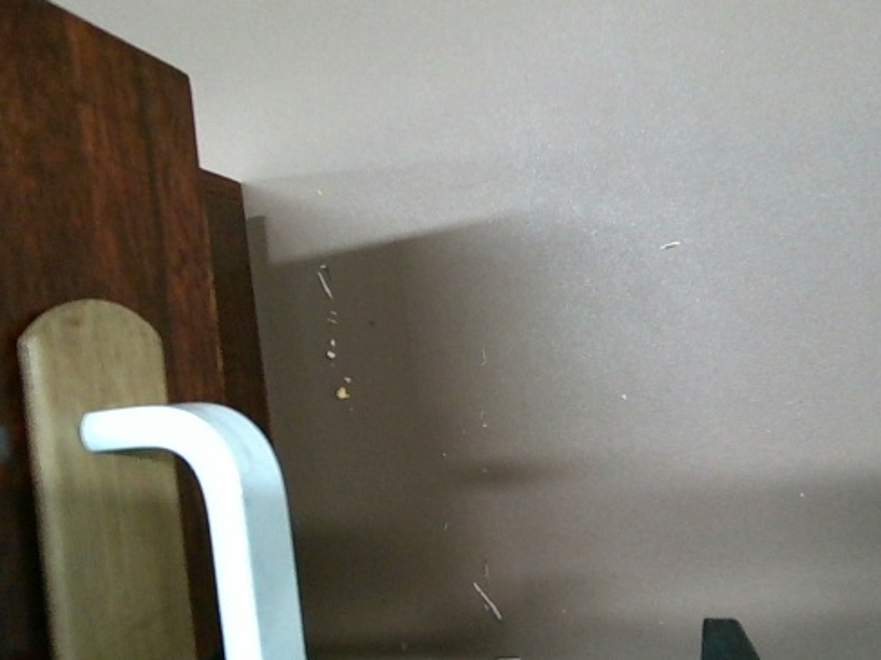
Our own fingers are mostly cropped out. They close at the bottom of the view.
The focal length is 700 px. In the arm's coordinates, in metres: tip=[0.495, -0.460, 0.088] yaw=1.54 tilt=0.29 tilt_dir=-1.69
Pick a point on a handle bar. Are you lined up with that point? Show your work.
Handle bar: pixel (248, 595)
Spot straight below the gripper: (590, 520)
Error right in the image ≈ -0.027 m
Error up in the image ≈ 0.026 m, ignoring height (the point only appears below the landing spot because of the viewpoint)
Image right, in the arm's axes = (cos(yaw), sin(yaw)) = (cos(1.54), sin(1.54)) = (0.031, 1.000)
Image up, in the arm's axes = (-sin(yaw), cos(yaw)) = (-1.000, 0.031)
Move = error right × image right + error up × image up = -0.027 × (0.031, 1.000) + 0.026 × (-1.000, 0.031) = (-0.027, -0.026) m
Target = tip + move = (0.495, -0.460) + (-0.027, -0.026) = (0.468, -0.486) m
Length of the move = √((-0.027)² + (-0.026)²) = 0.037 m
Lined up (within 0.02 m)? 0.037 ≥ 0.02, so no
